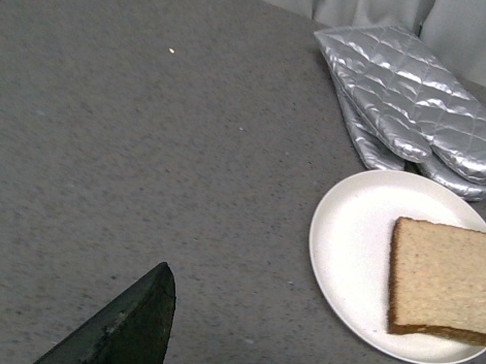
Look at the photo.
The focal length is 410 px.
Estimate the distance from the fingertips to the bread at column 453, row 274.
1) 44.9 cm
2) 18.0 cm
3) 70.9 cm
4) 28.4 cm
4) 28.4 cm
